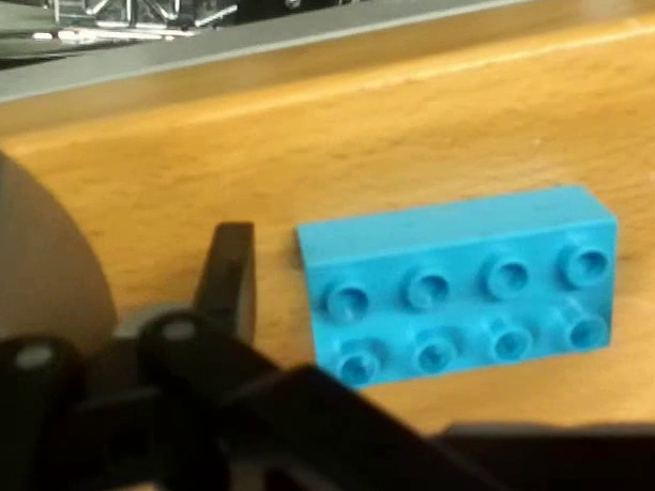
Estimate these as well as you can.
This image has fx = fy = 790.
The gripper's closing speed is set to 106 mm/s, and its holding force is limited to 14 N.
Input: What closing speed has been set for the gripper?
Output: 106 mm/s
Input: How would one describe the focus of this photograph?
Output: Somewhat soft and blurry
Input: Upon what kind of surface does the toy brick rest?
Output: It rests on a light brown surface with a wood-grain appearance.
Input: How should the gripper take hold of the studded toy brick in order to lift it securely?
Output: Across its narrower sides, gently but firmly
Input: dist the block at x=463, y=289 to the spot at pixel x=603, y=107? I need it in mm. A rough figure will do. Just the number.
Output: 50
